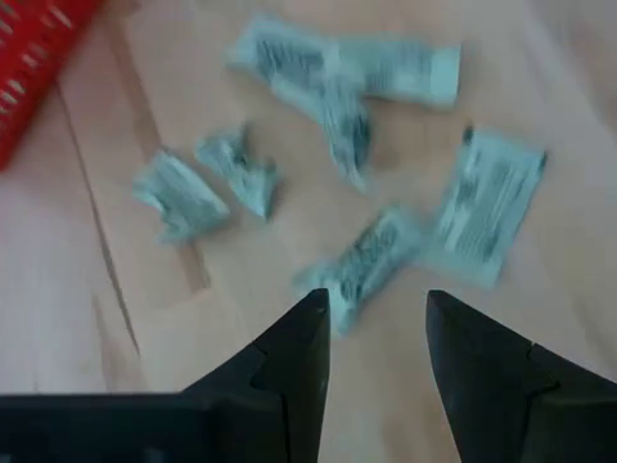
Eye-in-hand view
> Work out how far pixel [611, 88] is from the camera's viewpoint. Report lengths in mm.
156 mm or so.
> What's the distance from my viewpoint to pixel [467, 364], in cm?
Roughly 7.6 cm.
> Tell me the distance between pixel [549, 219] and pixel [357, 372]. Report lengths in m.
It's about 0.096 m.
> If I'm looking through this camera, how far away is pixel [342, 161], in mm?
I'd estimate 175 mm.
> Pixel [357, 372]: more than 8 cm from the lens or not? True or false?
true
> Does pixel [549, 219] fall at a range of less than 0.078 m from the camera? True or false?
false
